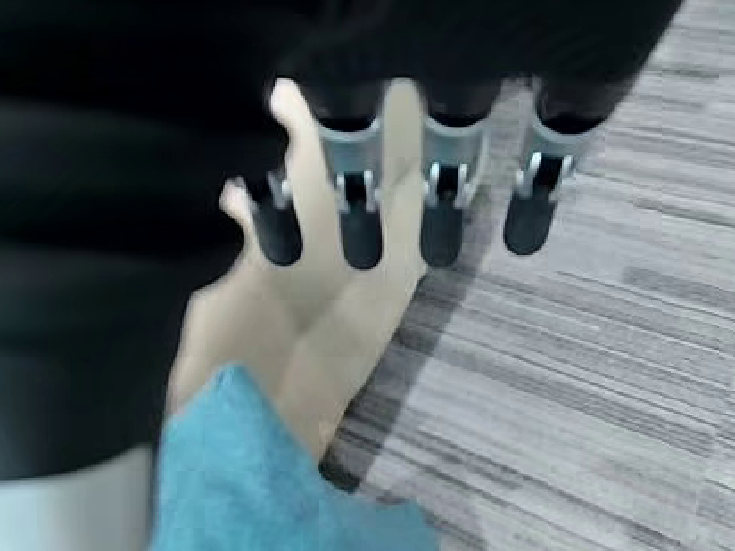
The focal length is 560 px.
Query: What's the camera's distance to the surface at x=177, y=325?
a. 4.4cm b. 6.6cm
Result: b
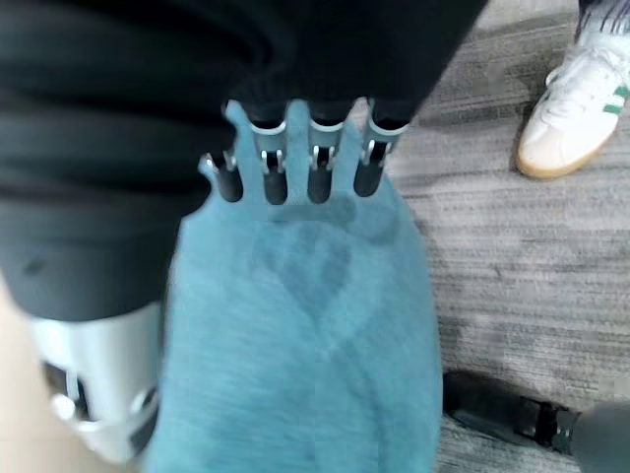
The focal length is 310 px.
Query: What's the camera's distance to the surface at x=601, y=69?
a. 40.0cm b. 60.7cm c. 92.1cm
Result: a
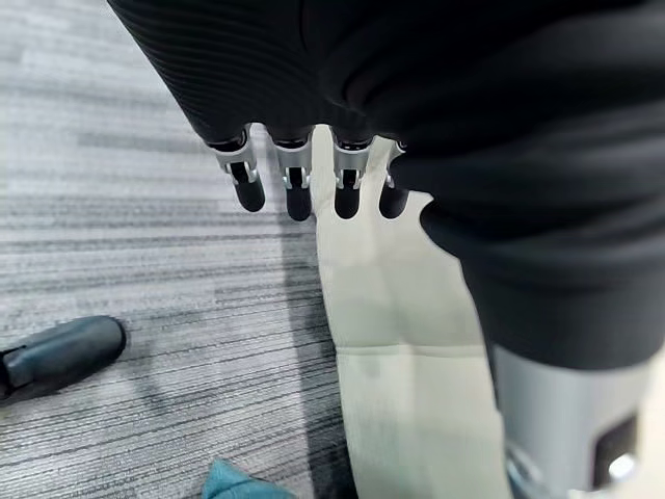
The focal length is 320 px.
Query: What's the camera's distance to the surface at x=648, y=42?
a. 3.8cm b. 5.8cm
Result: a
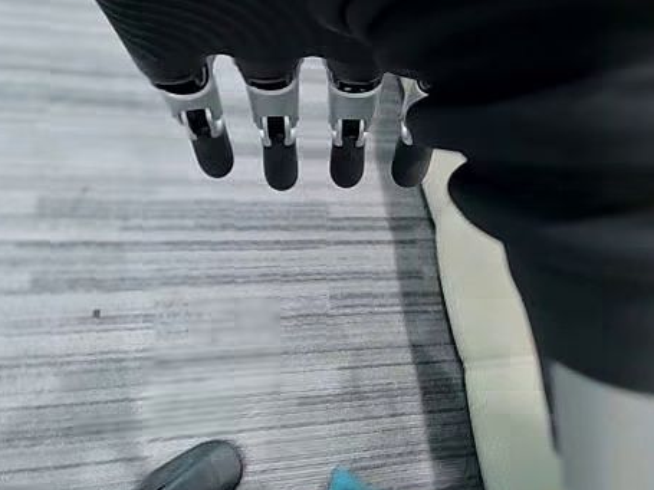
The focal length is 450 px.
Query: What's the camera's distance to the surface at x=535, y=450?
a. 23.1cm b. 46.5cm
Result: b
